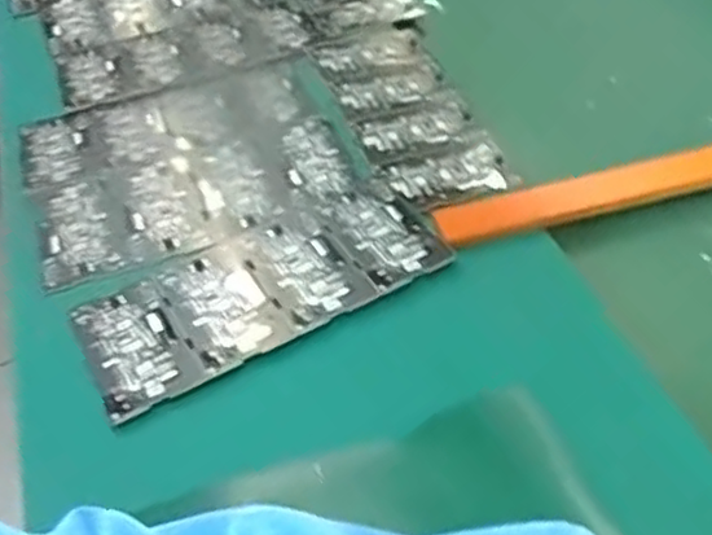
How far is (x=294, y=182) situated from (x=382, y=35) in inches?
8.18

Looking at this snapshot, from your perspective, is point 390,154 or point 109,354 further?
point 390,154

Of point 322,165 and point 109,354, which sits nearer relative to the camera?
point 109,354

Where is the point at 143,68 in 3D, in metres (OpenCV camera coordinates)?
(-0.184, -0.172, 0.730)

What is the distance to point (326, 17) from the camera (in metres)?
0.763

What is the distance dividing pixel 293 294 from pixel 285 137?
0.159 metres

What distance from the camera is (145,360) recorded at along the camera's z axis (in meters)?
0.504

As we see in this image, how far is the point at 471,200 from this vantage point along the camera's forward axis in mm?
567

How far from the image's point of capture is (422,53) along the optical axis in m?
0.708

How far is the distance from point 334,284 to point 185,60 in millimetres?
316

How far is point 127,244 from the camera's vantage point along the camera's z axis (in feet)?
1.893

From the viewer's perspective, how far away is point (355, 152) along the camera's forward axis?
2.027 feet

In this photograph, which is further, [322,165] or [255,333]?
[322,165]

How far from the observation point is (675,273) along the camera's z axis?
20.98 inches

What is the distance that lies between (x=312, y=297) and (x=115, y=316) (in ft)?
0.405

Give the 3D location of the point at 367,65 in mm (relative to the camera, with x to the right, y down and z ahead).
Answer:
(9, -170, 703)

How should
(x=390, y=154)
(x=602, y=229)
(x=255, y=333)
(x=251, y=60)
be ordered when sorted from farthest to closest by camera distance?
(x=251, y=60) → (x=390, y=154) → (x=602, y=229) → (x=255, y=333)

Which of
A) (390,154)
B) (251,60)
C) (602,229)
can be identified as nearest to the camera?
(602,229)

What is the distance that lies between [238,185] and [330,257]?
110mm

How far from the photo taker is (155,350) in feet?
1.670

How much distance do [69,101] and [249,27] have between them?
0.575 ft

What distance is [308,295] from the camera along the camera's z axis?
0.523 metres

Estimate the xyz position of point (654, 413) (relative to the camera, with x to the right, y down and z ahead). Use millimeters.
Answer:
(170, 83, 476)
